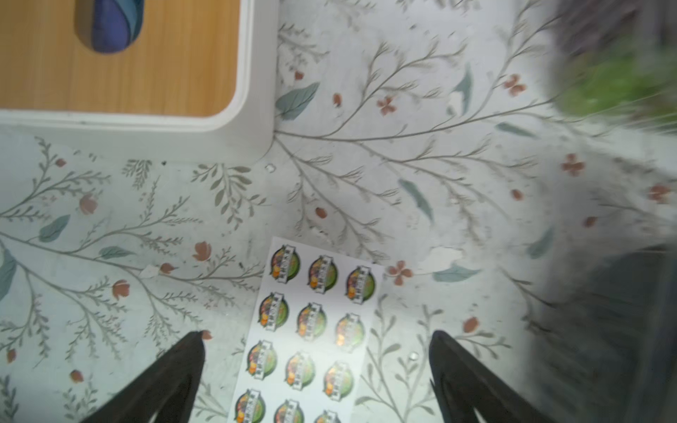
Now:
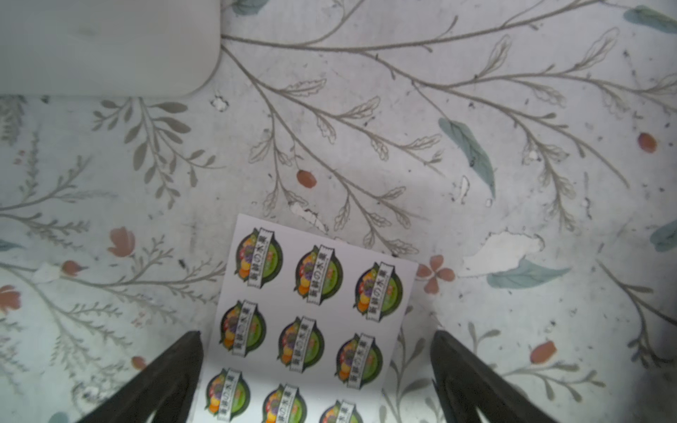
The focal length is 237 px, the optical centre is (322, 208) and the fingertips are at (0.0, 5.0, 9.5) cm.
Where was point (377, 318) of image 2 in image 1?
[360, 302]
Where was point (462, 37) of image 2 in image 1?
[409, 135]
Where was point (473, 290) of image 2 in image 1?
[424, 283]
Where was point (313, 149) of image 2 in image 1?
[325, 195]
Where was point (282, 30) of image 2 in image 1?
[308, 129]
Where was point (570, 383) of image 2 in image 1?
[489, 345]
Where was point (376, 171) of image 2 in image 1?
[363, 208]
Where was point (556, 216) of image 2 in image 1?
[470, 237]
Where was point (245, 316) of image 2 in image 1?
[275, 303]
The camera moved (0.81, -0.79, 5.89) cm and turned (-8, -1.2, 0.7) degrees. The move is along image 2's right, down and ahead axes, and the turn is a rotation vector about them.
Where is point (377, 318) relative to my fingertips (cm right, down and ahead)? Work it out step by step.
In image 1: (360, 302)
Lens distortion: small
Corrected for the turn = (360, 302) rotated by (8, 1.2, -0.7) degrees = (364, 265)
Parallax in y = 265 - 318 = -53 px
Pixels from centre = 265 - 208 = 57 px
Depth = (focal length * move down - pixels from centre * move ahead) / parallax = (237 * (-0.79) - 57 * 5.89) / (-53) = (-187.23 - 335.73) / (-53) = -522.96 / (-53) = 9.9 cm
Right of the camera ≈ 2.3 cm
Down from the camera ≈ 4.3 cm
Offset = (right, down, depth) - fingertips = (2.3, 4.3, 9.9) - (0.0, 5.0, 9.5) = (2.3, -0.7, 0.4) cm
Is that point where the fingertips would close? maybe
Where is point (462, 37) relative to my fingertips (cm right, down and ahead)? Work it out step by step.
In image 1: (409, 135)
Lens distortion: small
Corrected for the turn = (409, 135) rotated by (8, 1.2, -0.7) degrees = (419, 95)
Parallax in y = 95 - 37 = 58 px
Pixels from centre = 95 - 208 = -113 px
Depth = (focal length * move down - pixels from centre * move ahead) / parallax = (237 * (-0.79) - (-113) * 5.89) / 58 = (-187.23 - (-665.57)) / 58 = 478.34 / 58 = 8.2 cm
Right of the camera ≈ 4.9 cm
Down from the camera ≈ -5.6 cm
Offset = (right, down, depth) - fingertips = (4.9, -5.6, 8.2) - (0.0, 5.0, 9.5) = (4.9, -10.6, -1.3) cm
Is that point where the fingertips would close? no
